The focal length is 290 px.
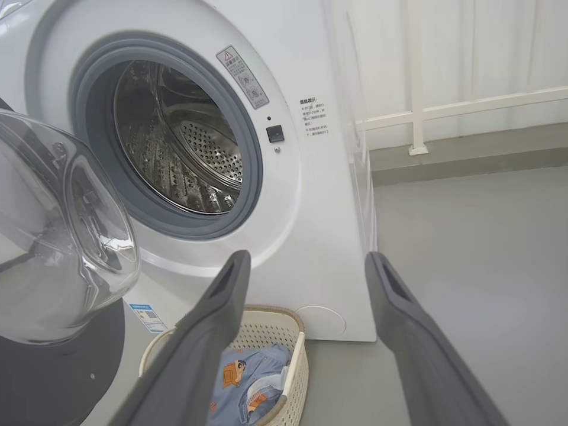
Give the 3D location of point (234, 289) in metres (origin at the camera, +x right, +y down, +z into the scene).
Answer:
(-0.016, 0.024, 0.091)

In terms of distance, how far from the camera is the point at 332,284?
50.8cm

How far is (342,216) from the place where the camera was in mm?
433

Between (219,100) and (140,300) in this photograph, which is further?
(140,300)

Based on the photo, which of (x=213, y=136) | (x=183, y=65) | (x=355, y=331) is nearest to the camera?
(x=183, y=65)

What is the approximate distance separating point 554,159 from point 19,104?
143.1 centimetres

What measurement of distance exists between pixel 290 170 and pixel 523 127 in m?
1.21

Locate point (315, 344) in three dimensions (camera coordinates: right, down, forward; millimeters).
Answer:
(68, 288, 621)

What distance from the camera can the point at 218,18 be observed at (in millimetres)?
362

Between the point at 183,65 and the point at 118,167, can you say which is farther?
the point at 118,167

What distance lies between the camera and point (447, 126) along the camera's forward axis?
1214 mm

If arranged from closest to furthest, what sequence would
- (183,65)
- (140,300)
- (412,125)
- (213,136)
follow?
(183,65), (140,300), (213,136), (412,125)

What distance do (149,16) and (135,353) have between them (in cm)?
74.5

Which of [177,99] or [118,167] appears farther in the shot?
[177,99]

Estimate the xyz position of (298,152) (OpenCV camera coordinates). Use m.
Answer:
(0.020, -0.085, 0.419)

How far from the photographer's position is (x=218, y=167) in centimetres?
88.2

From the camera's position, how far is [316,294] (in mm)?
530

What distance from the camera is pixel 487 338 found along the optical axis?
0.53 m

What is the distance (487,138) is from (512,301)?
811 mm

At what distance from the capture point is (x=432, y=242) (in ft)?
2.69

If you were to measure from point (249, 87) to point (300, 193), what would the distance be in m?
0.15

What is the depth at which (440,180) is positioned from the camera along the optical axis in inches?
43.76

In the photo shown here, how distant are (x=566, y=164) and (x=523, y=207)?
32.3 centimetres
